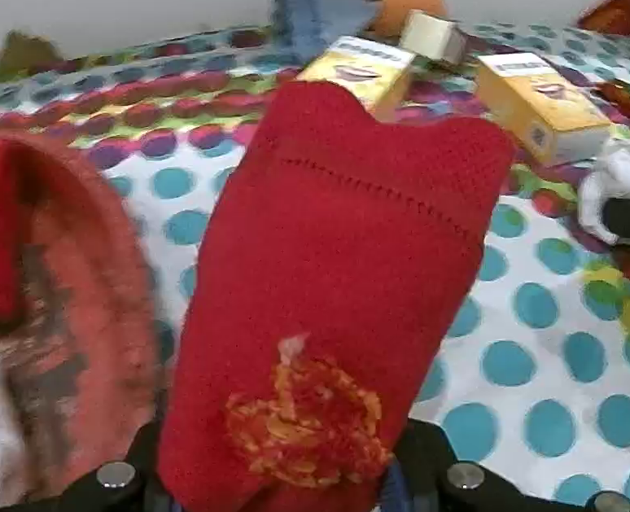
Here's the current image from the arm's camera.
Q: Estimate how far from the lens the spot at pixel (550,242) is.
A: 9.4 inches
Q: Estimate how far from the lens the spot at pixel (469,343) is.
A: 8.0 inches
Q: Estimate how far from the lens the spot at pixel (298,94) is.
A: 4.2 inches
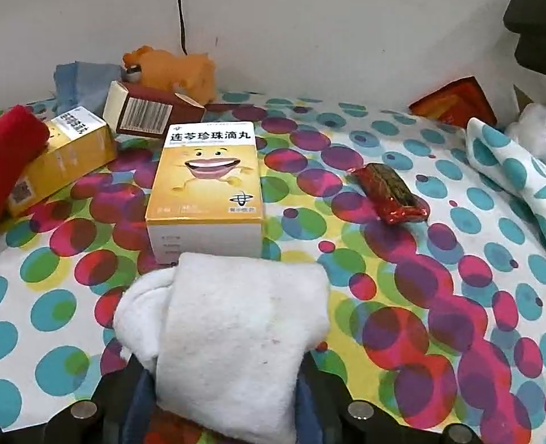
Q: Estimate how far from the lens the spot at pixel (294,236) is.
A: 7.1 inches
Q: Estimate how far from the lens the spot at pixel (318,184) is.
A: 8.5 inches
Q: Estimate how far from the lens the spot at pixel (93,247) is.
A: 6.6 inches
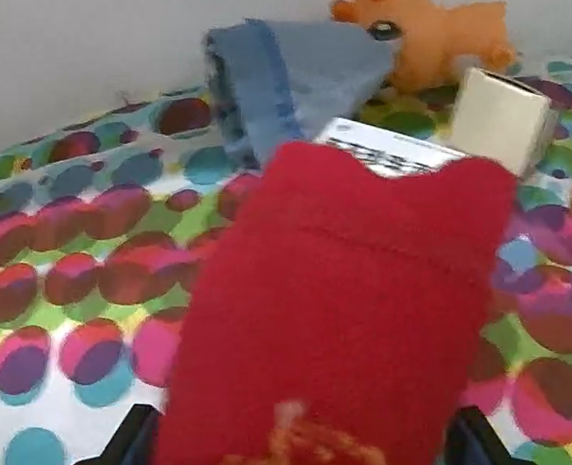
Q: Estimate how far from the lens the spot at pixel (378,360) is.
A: 3.1 inches
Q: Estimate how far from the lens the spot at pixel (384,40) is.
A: 7.6 inches
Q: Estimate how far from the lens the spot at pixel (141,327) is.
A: 6.3 inches
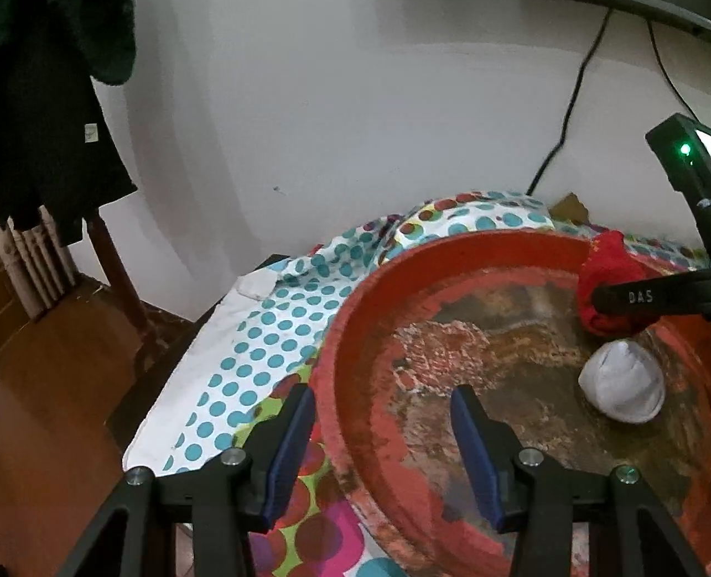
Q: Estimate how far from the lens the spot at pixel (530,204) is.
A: 15.3 inches
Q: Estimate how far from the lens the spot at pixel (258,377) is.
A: 17.1 inches
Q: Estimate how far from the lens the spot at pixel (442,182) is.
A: 18.8 inches
